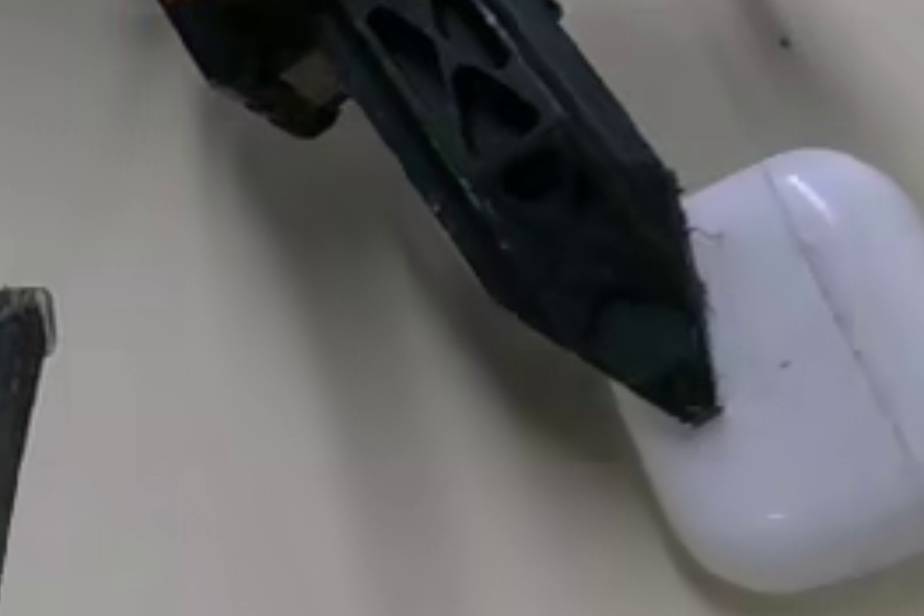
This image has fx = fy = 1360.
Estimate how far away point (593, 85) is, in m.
0.171
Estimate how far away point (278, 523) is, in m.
0.193
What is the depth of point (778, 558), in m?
0.178
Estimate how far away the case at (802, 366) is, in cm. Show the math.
Real span ≈ 5.9 cm
Edge pixels: (727, 178), (883, 568)
Span in the image = √((883 - 727)² + (568 - 178)²) = 420 px
Depth = focal length × real span / span in the image = 1360 × 5.9 / 420 = 19.1 cm
